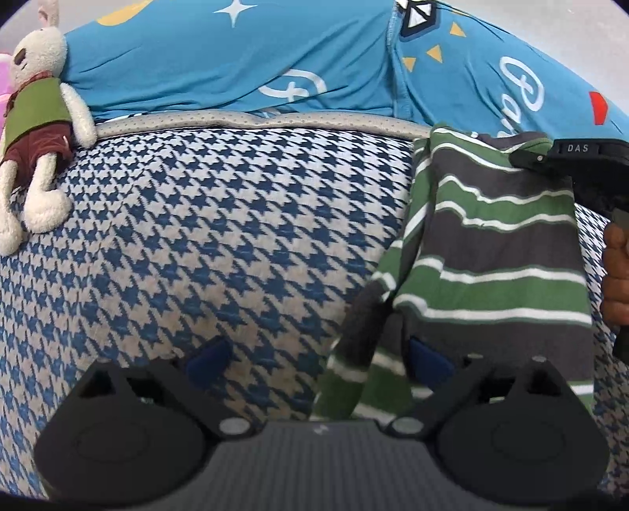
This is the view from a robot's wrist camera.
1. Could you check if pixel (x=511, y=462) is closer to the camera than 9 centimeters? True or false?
True.
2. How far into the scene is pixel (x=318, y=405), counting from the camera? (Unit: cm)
Maybe 13.8 centimeters.
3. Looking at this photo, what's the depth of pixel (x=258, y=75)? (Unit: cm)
Depth: 27.4 centimeters.
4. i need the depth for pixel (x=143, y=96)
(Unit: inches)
Roughly 10.9 inches from the viewpoint.
